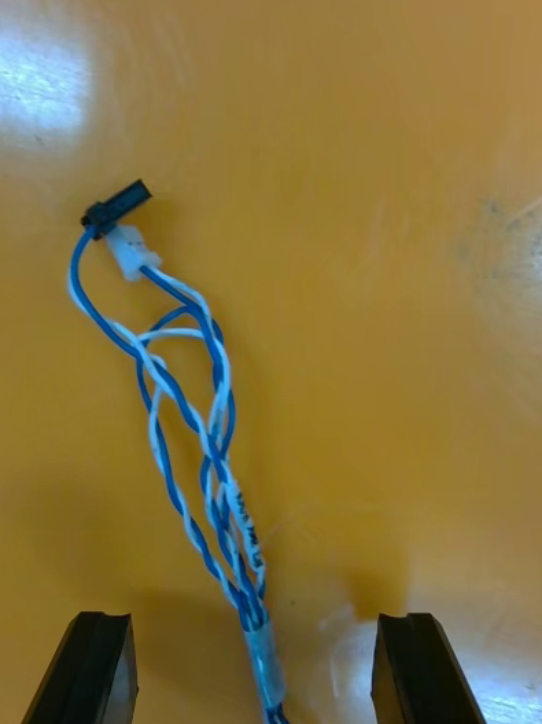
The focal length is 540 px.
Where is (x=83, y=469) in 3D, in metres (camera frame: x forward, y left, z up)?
(0.104, 0.036, -0.021)

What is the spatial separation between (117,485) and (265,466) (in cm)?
2.9

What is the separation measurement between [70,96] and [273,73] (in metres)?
0.03

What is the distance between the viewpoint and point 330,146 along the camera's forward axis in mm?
89

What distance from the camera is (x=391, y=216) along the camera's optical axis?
0.301ft

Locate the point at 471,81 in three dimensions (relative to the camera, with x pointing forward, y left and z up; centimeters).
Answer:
(8.7, -3.2, 4.4)

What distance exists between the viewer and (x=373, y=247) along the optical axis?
0.305 ft

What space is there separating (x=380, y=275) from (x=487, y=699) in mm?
95

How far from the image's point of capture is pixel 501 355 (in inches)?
3.83

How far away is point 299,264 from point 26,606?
0.09 meters

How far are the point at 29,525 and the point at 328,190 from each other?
0.283 feet

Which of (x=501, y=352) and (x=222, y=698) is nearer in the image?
(x=501, y=352)

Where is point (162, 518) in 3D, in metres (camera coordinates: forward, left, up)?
(0.106, 0.021, -0.031)

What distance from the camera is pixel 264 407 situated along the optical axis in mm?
100

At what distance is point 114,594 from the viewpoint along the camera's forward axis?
0.11 meters

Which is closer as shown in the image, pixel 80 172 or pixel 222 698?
pixel 80 172

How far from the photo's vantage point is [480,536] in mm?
106

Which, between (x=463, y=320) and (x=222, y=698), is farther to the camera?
(x=222, y=698)

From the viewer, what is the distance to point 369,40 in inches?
3.35

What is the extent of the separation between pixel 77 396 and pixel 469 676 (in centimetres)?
10.0

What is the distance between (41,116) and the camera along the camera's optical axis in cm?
8.8
